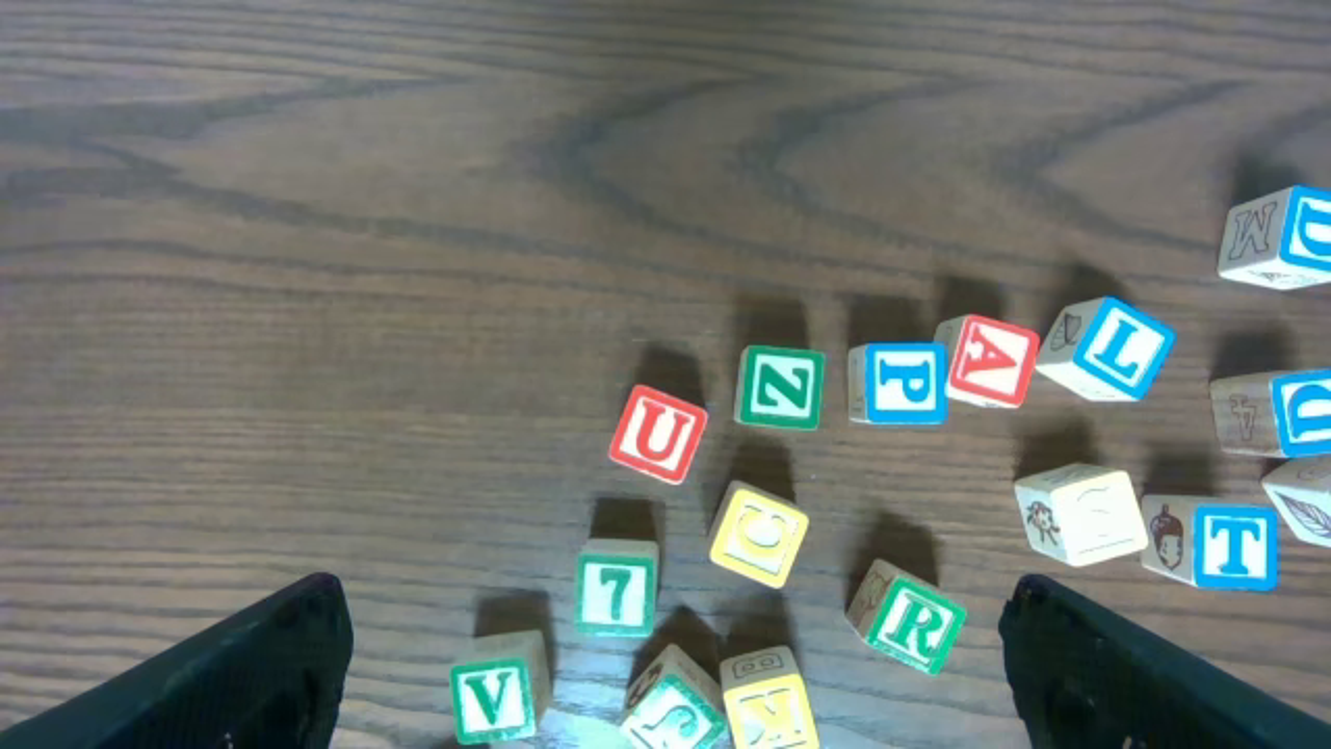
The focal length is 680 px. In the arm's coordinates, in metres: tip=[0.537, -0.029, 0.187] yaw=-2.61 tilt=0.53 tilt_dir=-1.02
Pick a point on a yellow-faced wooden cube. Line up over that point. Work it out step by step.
Yellow-faced wooden cube: at (760, 527)
Where the gripper would land: (670, 488)
Error right in the picture ~ 0.034 m
Error up in the picture ~ -0.011 m
Picture right, in the arm's axes = (cos(yaw), sin(yaw)) = (cos(-2.61), sin(-2.61)) = (-0.862, -0.507)
Picture up, in the arm's axes = (-sin(yaw), cos(yaw)) = (0.507, -0.862)
Move = error right * picture right + error up * picture up = 0.034 * (-0.862, -0.507) + (-0.011) * (0.507, -0.862) = (-0.035, -0.008) m
Target = tip + move = (0.537, -0.029) + (-0.035, -0.008) = (0.502, -0.037) m
Length of the move = sqrt((-0.035)**2 + (-0.008)**2) = 0.036 m
Lined up to begin with (within 0.02 m)? 0.036 >= 0.02, so no
